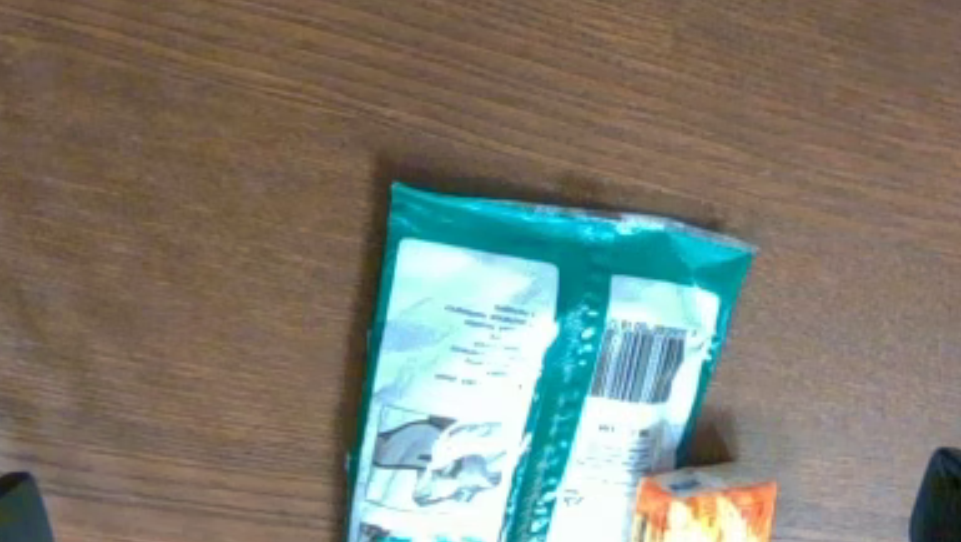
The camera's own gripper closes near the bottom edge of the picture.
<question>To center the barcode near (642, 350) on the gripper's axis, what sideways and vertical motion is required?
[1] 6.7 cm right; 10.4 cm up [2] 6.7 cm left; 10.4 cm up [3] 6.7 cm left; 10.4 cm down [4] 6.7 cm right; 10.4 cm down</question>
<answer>[4] 6.7 cm right; 10.4 cm down</answer>
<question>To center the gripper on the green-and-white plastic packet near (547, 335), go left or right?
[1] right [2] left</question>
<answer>[1] right</answer>
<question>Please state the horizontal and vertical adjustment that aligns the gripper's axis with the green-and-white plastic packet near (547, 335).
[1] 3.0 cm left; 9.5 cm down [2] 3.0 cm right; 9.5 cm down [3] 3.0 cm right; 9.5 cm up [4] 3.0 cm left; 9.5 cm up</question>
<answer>[2] 3.0 cm right; 9.5 cm down</answer>
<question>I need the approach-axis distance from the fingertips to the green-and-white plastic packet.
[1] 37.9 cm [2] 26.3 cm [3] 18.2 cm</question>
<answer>[3] 18.2 cm</answer>
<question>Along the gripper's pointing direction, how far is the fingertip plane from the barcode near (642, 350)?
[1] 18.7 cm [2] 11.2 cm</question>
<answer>[1] 18.7 cm</answer>
